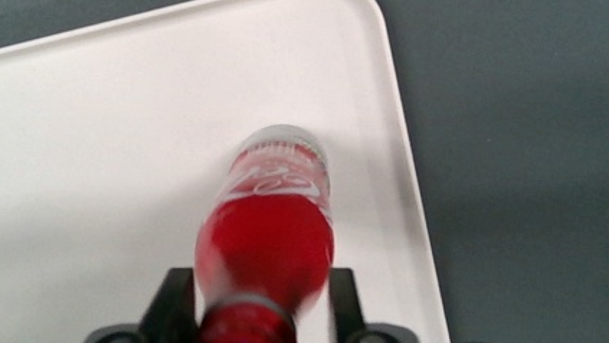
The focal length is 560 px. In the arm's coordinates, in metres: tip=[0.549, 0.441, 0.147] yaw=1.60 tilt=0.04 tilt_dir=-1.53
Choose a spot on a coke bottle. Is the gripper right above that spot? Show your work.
Coke bottle: at (261, 258)
Going straight down, the gripper lands at: (254, 297)
Offset right in the image ≈ 0.001 m
Offset up in the image ≈ 0.008 m
Image right, in the arm's axes = (cos(yaw), sin(yaw)) = (cos(1.60), sin(1.60)) = (-0.029, 1.000)
Image up, in the arm's axes = (-sin(yaw), cos(yaw)) = (-1.000, -0.029)
Move = offset right · image right + offset up · image up = 0.001 · (-0.029, 1.000) + 0.008 · (-1.000, -0.029) = (-0.008, 0.001) m
New position = tip + move = (0.549, 0.441) + (-0.008, 0.001) = (0.541, 0.442) m
Length of the move = √((-0.008)² + 0.001²) = 0.008 m
Lined up (within 0.02 m)? 0.008 < 0.02, so yes
